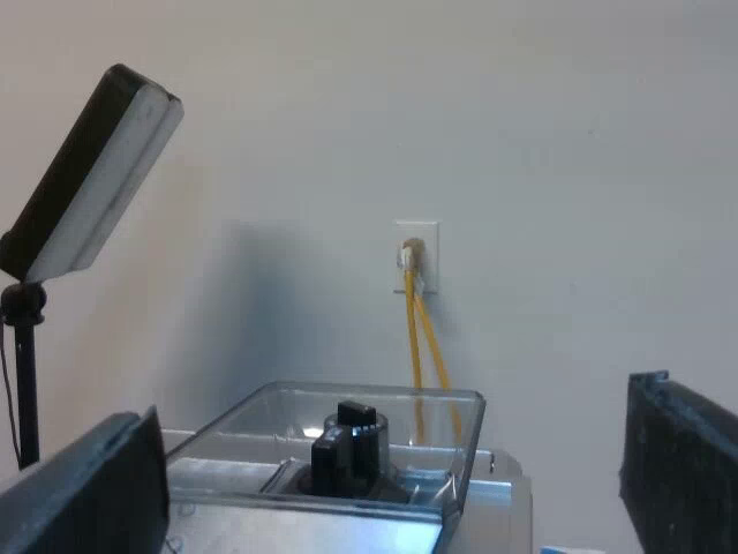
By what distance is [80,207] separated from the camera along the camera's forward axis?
87.3cm

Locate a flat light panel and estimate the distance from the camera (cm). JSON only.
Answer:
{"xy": [92, 173], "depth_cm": 85.2}

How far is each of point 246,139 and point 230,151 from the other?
0.123ft

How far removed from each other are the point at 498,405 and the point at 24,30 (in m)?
1.06

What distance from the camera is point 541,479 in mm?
1153

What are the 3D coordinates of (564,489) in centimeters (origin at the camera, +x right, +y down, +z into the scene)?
(29.8, 32.3, 114.4)

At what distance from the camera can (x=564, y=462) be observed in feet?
3.74

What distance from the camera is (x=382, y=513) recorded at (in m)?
0.27

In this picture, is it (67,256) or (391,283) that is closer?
(67,256)

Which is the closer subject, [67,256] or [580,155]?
[67,256]

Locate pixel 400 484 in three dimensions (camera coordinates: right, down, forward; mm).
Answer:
(11, 103, 372)

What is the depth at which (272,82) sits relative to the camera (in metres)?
1.18

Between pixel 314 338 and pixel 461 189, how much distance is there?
14.26 inches

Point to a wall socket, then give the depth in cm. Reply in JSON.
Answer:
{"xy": [415, 256], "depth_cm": 115.9}

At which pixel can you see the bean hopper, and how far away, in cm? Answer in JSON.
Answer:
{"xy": [346, 444], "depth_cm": 33.4}

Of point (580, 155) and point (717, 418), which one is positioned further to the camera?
point (580, 155)

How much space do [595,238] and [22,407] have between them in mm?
876

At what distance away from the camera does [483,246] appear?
114.4 cm

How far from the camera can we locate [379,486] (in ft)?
1.12

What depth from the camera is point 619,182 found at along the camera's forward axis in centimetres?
108.4
